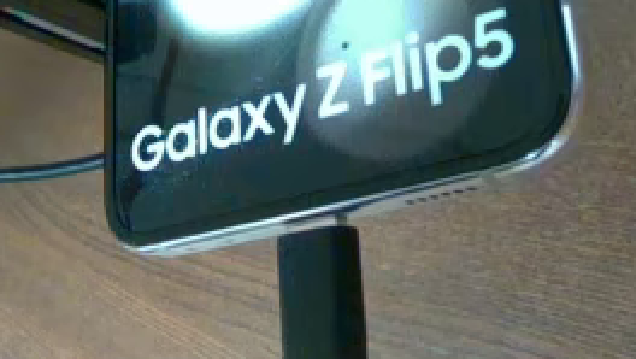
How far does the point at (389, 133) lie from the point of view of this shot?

0.092 m

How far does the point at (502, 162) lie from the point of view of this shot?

0.083 m

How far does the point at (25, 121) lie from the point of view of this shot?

0.637 m

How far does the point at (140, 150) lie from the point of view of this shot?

0.114 m

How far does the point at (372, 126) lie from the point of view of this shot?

0.093 m

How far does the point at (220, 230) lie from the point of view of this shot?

0.104 m

